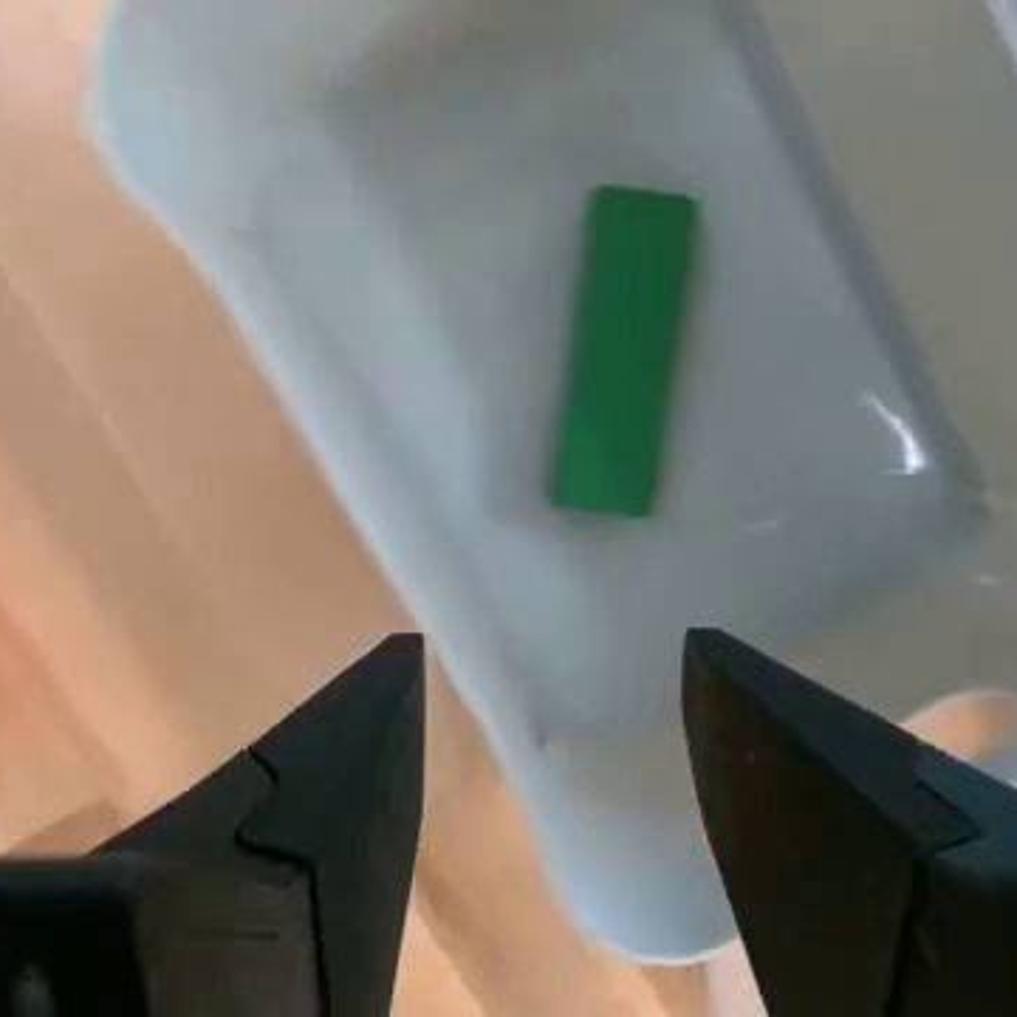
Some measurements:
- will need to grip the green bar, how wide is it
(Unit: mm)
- To grasp the green bar, the gripper must open about 24 millimeters.
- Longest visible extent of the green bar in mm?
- The maximum extent of the green bar is roughly 76 millimeters.
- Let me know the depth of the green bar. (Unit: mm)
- The z-distance from the camera to the green bar is 213 millimeters.
